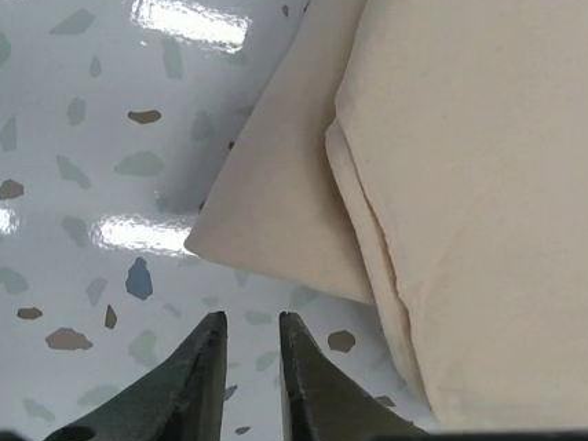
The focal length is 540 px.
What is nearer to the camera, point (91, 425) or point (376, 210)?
point (91, 425)

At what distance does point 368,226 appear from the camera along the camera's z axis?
0.734 ft

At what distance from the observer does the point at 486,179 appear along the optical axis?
252mm

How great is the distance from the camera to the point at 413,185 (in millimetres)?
233

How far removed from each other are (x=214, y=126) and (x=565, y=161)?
0.580ft

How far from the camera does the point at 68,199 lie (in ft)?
0.768

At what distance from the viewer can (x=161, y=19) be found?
0.228 meters

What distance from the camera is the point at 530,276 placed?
28.5 cm

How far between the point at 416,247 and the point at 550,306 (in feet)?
0.364

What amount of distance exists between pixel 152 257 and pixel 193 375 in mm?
167

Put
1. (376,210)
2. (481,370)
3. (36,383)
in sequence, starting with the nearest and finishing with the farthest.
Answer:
(376,210), (36,383), (481,370)

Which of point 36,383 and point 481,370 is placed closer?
point 36,383

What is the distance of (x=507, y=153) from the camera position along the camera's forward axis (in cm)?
25.4

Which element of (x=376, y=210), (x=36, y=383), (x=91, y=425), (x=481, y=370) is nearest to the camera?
(x=91, y=425)

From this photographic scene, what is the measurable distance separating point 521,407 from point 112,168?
260 millimetres

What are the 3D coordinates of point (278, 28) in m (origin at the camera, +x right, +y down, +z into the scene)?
(-0.007, -0.088, 0.248)

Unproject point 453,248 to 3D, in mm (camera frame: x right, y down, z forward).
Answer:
(74, 13, 252)

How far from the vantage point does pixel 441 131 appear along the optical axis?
9.21 inches

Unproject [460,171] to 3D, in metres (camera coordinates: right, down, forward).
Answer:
(0.075, -0.022, 0.244)

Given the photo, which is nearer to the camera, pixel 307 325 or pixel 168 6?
pixel 168 6

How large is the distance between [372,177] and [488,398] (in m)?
0.156

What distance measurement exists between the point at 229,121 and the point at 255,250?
0.067 meters

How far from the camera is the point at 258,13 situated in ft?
0.794
